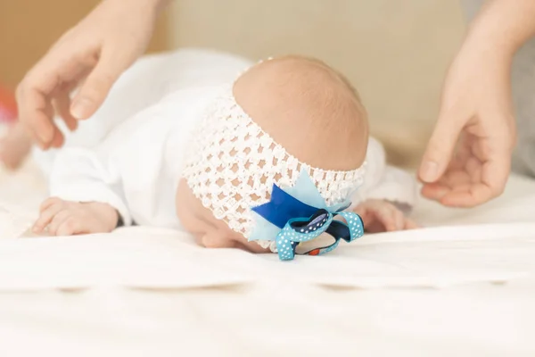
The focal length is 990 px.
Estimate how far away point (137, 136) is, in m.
0.816
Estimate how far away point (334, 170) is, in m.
0.681
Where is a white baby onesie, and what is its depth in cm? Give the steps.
Position in the image: (160, 159)
Endpoints: (55, 159), (411, 178)
Size in the image = √((411 − 55)² + (178 − 159)²) = 357 px
Actual size ≈ 29.0 cm
Depth = focal length × actual size ÷ size in the image = 990 × 29.0 ÷ 357 = 80.4 cm
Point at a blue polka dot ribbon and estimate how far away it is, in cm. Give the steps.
Position in the image: (303, 219)
Endpoints: (253, 217), (361, 221)
Size in the image = √((361 − 253)² + (221 − 217)²) = 108 px
Actual size ≈ 7.3 cm
Depth = focal length × actual size ÷ size in the image = 990 × 7.3 ÷ 108 = 66.9 cm
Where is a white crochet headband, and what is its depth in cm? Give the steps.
Position in the image: (249, 166)
Endpoints: (190, 148), (349, 198)
Size in the image = √((349 − 190)² + (198 − 148)²) = 167 px
Actual size ≈ 11.5 cm
Depth = focal length × actual size ÷ size in the image = 990 × 11.5 ÷ 167 = 68.2 cm
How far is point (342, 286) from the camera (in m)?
0.629
